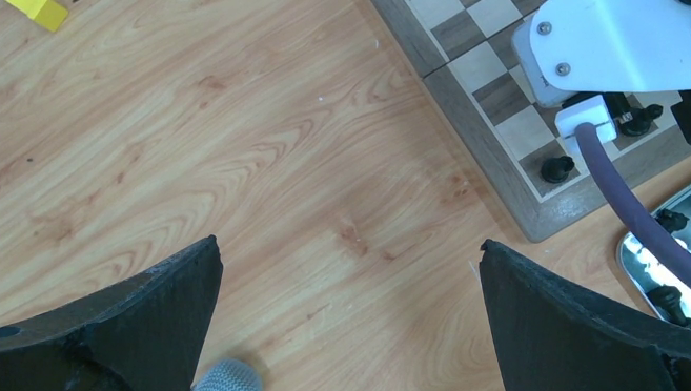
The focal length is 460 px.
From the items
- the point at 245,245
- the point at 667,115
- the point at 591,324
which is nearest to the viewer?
the point at 591,324

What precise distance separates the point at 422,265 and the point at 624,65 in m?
0.203

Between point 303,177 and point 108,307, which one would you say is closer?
point 108,307

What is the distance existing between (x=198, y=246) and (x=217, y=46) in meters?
0.311

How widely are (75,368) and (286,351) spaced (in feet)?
0.966

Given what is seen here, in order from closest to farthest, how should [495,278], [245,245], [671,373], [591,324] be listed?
1. [671,373]
2. [591,324]
3. [495,278]
4. [245,245]

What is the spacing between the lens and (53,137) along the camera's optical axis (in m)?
0.414

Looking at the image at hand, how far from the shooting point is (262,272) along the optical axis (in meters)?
0.363

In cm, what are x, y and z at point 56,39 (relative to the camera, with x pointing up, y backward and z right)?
(14.7, -42.8, -27.1)

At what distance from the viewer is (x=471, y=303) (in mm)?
332

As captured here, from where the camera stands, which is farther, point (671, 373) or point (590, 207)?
point (590, 207)

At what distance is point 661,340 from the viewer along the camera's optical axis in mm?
71

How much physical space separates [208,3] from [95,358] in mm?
393

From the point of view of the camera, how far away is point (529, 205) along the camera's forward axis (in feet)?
1.020

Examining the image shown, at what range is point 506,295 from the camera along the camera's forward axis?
12.4 centimetres

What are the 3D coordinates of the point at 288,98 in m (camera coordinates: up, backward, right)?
(0.081, -0.380, -0.047)

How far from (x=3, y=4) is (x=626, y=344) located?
1.876ft

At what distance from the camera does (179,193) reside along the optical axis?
38.5cm

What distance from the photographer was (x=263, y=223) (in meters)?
0.369

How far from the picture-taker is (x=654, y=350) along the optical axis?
0.212ft

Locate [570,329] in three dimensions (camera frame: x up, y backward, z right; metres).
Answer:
(-0.026, -0.088, 0.044)

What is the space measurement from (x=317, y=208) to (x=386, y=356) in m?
0.124

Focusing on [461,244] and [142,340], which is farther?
[461,244]
